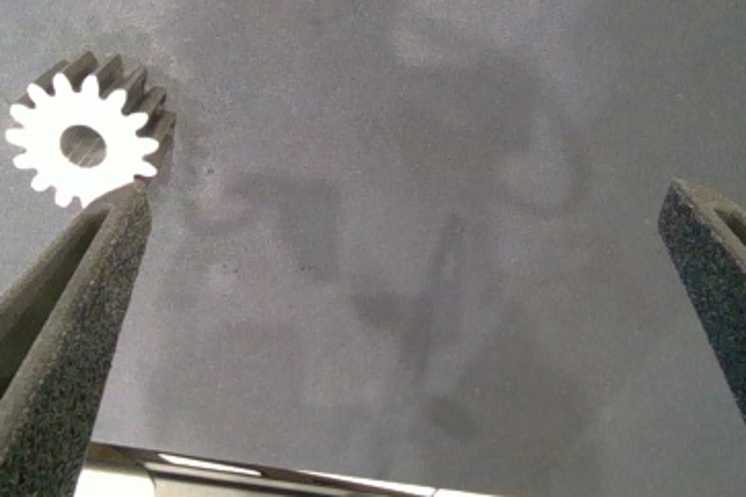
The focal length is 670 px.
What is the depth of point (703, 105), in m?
0.257
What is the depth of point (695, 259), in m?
0.114
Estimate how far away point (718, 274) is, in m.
0.105
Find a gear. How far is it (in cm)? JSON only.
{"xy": [68, 111], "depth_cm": 21.9}
